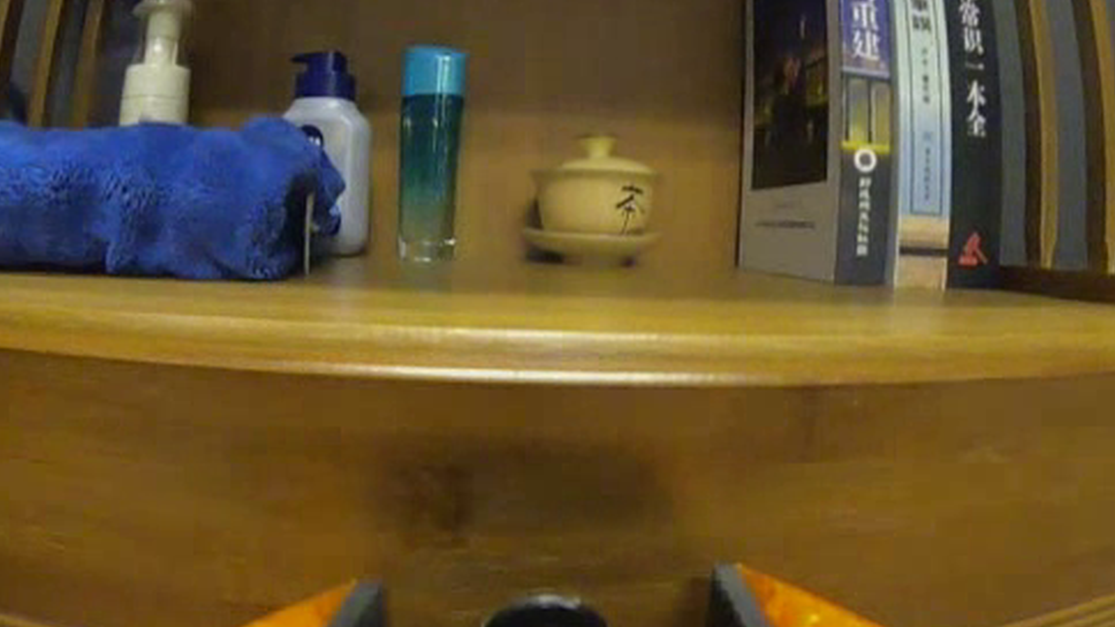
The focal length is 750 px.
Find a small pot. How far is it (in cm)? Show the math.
Position in the image: (602, 187)
Opposite edges: (537, 184), (655, 184)
Size in the image = 655 - 537 = 118 px
Actual size: about 7.2 cm
Depth = focal length * actual size / size in the image = 750 * 7.2 / 118 = 45.8 cm
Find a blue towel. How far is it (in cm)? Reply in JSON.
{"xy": [150, 199], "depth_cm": 22.9}
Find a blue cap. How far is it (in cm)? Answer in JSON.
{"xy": [427, 61], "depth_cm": 44.0}
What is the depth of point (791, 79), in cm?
43.7
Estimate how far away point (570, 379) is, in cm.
16.3
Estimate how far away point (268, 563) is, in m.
0.160
